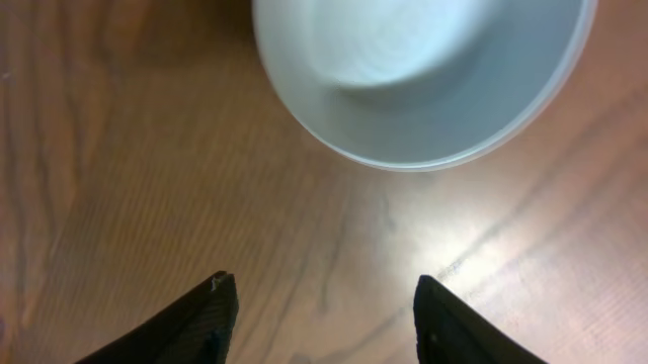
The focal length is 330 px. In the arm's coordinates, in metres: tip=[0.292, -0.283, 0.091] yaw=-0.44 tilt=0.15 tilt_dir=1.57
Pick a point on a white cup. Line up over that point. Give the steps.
White cup: at (412, 80)
Spot straight below the gripper: (333, 189)
Offset right in the image ~ 0.040 m
Offset up in the image ~ 0.062 m
Image right, in the arm's axes = (cos(yaw), sin(yaw)) = (cos(-0.44), sin(-0.44)) = (0.905, -0.426)
Image up, in the arm's axes = (-sin(yaw), cos(yaw)) = (0.426, 0.905)
Move = offset right * image right + offset up * image up = 0.040 * (0.905, -0.426) + 0.062 * (0.426, 0.905) = (0.063, 0.039) m
Target = tip + move = (0.292, -0.283) + (0.063, 0.039) = (0.355, -0.244) m
Length of the move = sqrt(0.063**2 + 0.039**2) = 0.074 m
Lined up already (within 0.02 m)? 0.074 >= 0.02, so no
